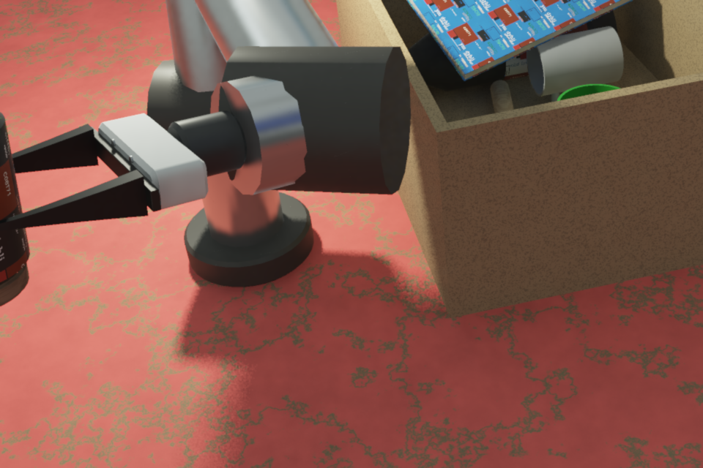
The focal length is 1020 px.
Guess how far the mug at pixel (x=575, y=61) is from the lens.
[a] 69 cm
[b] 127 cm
[b] 127 cm
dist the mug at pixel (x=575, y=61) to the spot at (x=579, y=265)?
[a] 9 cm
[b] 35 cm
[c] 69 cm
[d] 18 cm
[b] 35 cm
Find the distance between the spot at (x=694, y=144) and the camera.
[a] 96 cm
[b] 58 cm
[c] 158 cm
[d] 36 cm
[a] 96 cm
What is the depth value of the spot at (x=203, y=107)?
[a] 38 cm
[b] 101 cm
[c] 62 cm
[b] 101 cm
